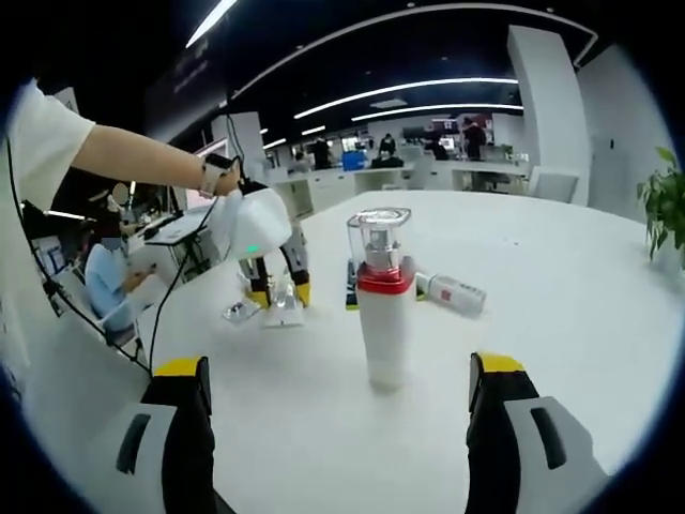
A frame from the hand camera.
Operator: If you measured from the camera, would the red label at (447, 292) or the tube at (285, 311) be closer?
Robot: the red label
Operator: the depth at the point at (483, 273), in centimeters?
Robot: 33.5 centimeters
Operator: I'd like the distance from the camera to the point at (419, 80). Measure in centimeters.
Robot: 328.6 centimeters
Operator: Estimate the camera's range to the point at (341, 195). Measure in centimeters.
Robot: 273.0 centimeters
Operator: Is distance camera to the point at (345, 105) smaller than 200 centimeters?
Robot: no
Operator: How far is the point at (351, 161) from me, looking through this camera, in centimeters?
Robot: 263.4 centimeters
